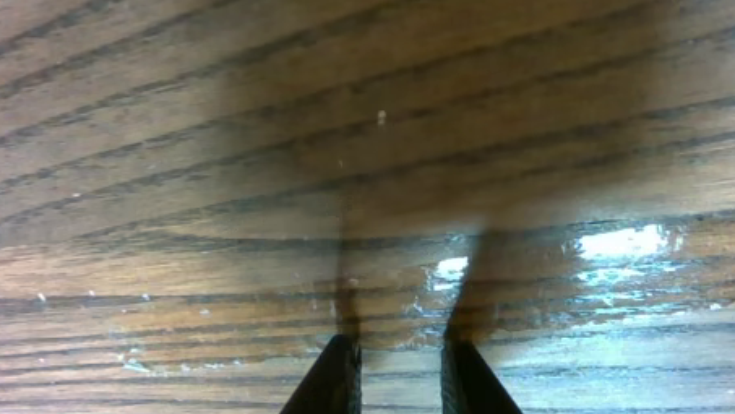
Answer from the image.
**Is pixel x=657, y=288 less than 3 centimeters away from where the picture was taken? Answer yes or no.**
No

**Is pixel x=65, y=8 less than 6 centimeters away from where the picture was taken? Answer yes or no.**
No

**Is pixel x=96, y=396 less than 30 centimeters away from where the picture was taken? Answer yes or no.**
Yes

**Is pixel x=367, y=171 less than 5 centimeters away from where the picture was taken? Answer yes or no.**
No

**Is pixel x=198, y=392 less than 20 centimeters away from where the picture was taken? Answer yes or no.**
Yes

